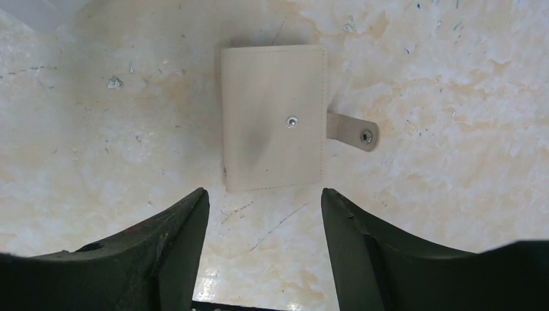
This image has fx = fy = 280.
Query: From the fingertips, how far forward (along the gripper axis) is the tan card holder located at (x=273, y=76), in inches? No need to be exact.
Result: 3 inches.
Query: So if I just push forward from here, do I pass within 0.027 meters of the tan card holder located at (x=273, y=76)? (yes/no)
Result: Yes.
